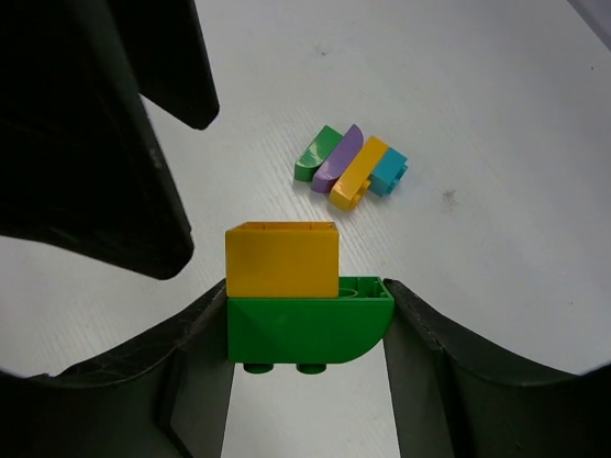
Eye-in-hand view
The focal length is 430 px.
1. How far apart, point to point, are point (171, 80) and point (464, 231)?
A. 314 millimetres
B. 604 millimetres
A
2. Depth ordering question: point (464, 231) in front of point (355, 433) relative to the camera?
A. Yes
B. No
B
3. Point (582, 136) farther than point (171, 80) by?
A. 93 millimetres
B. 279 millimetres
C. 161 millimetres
B
